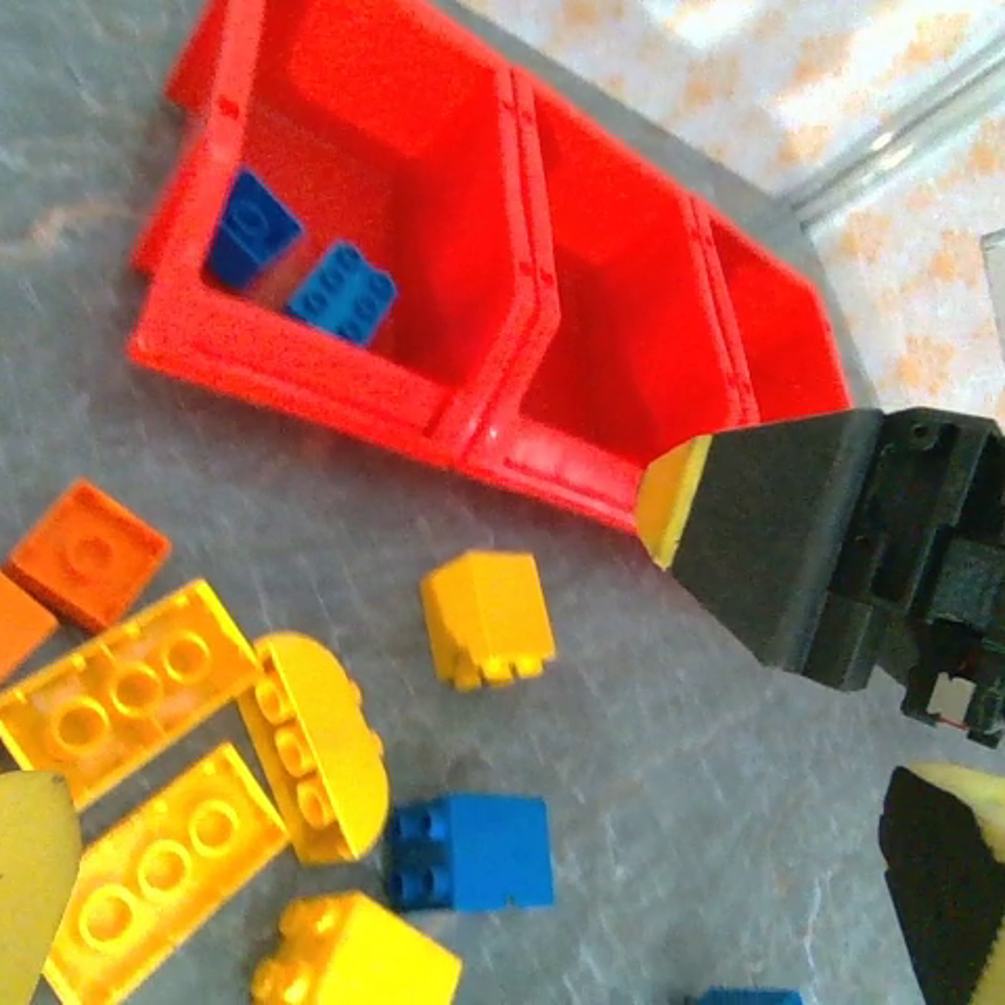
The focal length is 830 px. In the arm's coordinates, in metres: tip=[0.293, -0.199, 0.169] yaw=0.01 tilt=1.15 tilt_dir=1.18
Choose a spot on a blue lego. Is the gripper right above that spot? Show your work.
Blue lego: pixel (470, 853)
Spot straight below the gripper: (61, 909)
Error right in the picture ≈ 0.101 m
Error up in the picture ≈ 0.018 m
Picture right, in the arm's axes = (cos(yaw), sin(yaw)) = (cos(0.01), sin(0.01)) = (1.000, 0.010)
Picture up, in the arm's axes = (-sin(yaw), cos(yaw)) = (-0.010, 1.000)
Move = error right * picture right + error up * picture up = 0.101 * (1.000, 0.010) + 0.018 * (-0.010, 1.000) = (0.101, 0.019) m
Target = tip + move = (0.293, -0.199) + (0.101, 0.019) = (0.394, -0.180) m
Distance to move = sqrt(0.101^2 + 0.019^2) = 0.103 m
Lined up (within 0.02 m)? 0.103 >= 0.02, so no
